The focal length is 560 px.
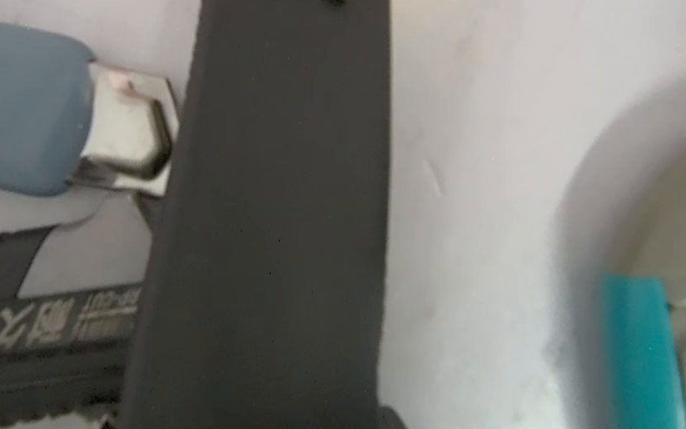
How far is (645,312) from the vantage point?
9.4 centimetres

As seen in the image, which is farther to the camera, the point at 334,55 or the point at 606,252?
the point at 606,252

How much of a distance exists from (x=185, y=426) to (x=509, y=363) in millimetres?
59

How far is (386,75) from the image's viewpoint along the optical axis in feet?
0.272

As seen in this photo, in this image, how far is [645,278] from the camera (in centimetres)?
9.4

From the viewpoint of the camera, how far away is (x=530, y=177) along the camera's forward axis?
0.103 metres

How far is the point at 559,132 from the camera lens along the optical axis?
10.3 cm

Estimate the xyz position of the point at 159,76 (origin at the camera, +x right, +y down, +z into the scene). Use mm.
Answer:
(-34, -24, 97)

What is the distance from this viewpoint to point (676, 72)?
0.103 meters

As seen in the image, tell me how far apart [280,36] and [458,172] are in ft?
0.135

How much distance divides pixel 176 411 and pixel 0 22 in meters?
0.076

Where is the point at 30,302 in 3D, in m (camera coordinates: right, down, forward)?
(-0.053, 0.014, 0.091)

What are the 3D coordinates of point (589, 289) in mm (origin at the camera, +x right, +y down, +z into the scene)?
(41, 11, 105)

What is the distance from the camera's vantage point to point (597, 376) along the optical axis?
0.107m

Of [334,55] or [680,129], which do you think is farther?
[680,129]

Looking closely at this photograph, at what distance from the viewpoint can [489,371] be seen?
0.346ft

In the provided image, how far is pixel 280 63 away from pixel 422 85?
0.032 metres

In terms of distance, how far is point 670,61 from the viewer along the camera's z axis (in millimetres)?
103

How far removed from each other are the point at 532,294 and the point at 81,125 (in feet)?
0.272

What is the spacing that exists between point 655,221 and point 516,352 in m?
0.030
